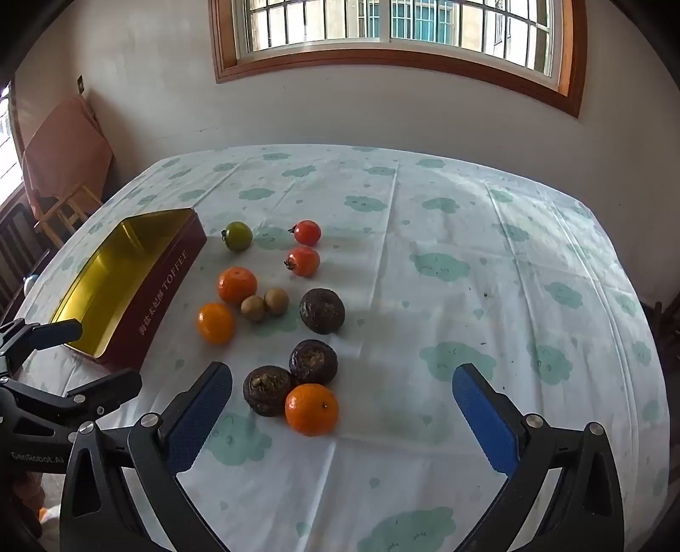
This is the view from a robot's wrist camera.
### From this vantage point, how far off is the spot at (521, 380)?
18.8 cm

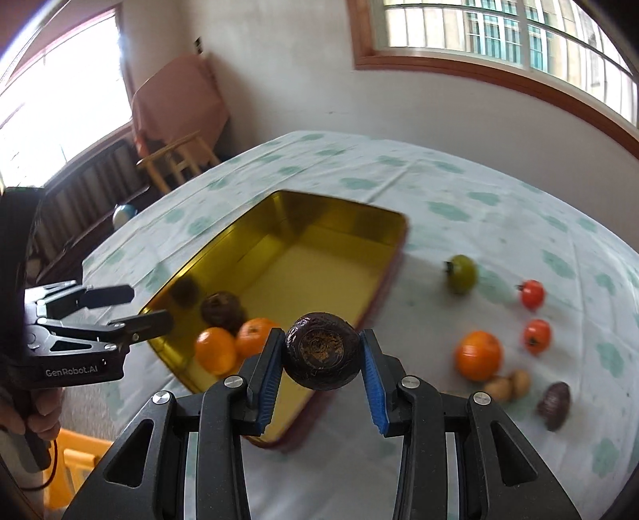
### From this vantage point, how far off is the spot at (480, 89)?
56.9 cm

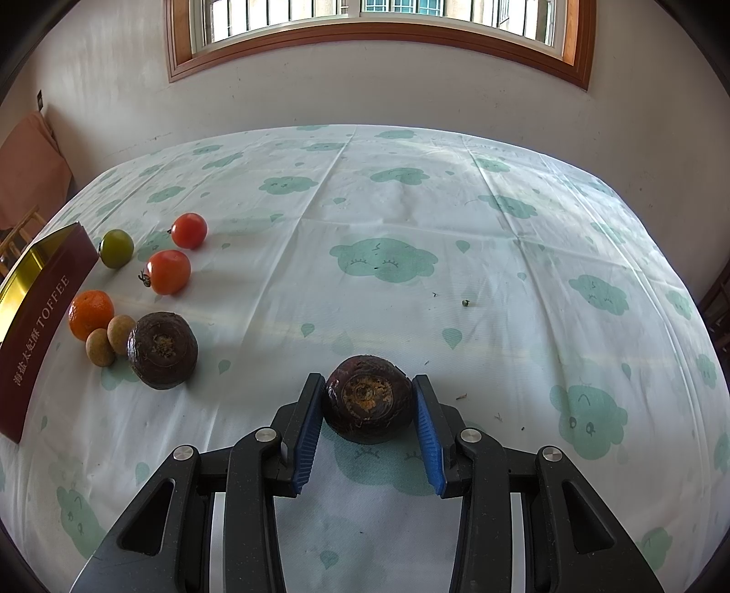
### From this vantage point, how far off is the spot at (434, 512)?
9.1 cm

